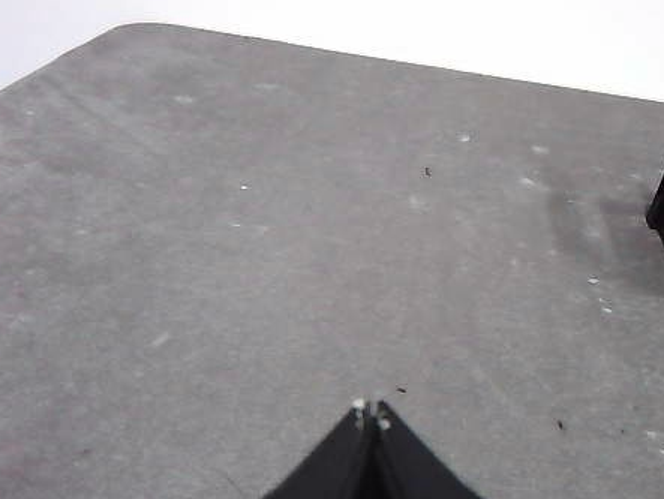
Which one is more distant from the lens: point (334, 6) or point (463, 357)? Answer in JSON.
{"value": "point (334, 6)"}

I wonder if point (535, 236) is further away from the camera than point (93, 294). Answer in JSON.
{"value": true}

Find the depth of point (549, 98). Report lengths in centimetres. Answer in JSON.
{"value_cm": 68.3}

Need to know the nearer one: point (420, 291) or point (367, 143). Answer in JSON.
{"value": "point (420, 291)"}

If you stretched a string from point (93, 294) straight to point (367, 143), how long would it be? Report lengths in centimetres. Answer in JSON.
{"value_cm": 26.7}

